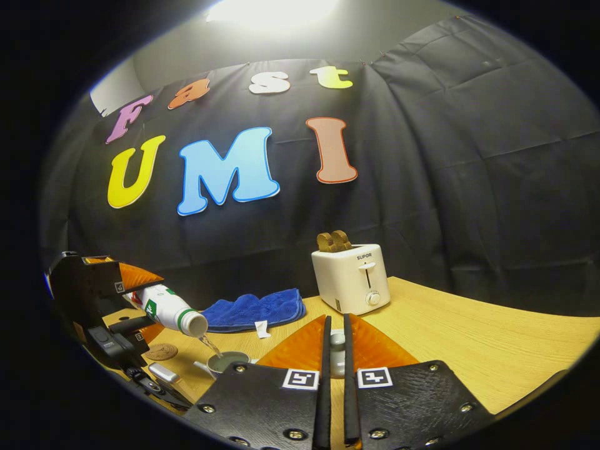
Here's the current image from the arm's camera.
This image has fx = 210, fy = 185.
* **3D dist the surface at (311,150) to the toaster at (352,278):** 56.9 centimeters.
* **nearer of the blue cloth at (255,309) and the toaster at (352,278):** The toaster.
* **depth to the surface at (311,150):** 72.9 centimeters.
